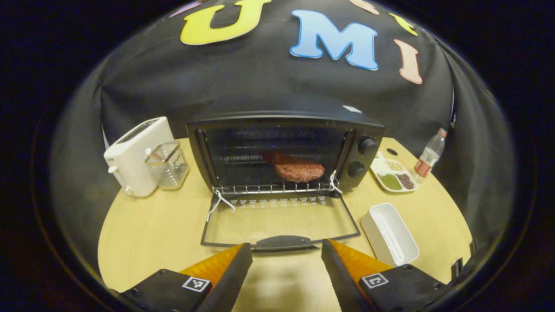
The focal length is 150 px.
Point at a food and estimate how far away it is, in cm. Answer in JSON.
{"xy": [297, 170], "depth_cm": 29.9}
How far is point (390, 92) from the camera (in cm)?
45.4
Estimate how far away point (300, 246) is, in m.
0.215
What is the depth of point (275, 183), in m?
0.346
